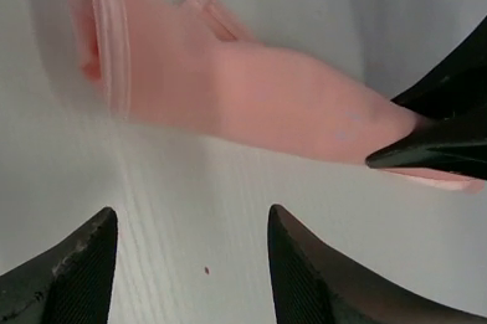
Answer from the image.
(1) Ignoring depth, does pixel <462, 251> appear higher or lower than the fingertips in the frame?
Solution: Lower.
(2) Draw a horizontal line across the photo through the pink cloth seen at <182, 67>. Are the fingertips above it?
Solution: No.
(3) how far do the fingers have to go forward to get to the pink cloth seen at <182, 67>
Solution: 0.063 meters.
